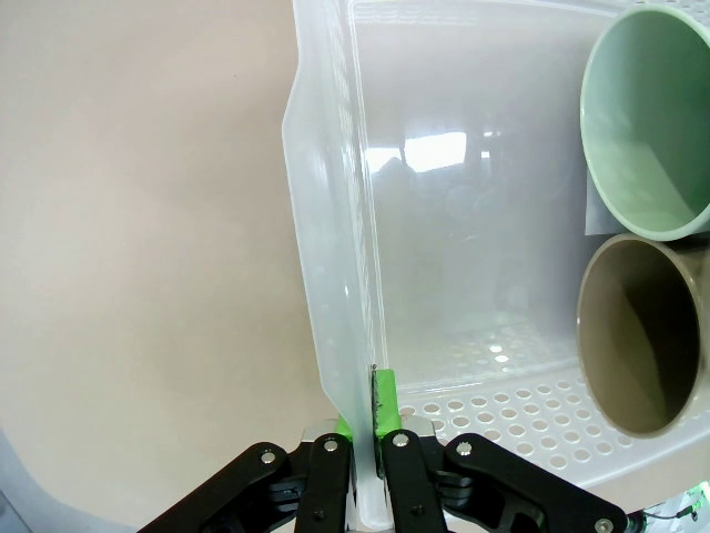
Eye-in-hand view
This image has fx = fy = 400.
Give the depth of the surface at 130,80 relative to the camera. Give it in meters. roughly 0.176 meters
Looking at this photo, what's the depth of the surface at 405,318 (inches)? roughly 8.2 inches
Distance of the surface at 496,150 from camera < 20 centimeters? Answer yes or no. yes
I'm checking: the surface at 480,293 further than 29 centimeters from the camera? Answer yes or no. no
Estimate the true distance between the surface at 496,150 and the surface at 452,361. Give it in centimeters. roughly 11.5 centimeters
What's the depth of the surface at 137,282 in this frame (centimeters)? roughly 21.8 centimeters
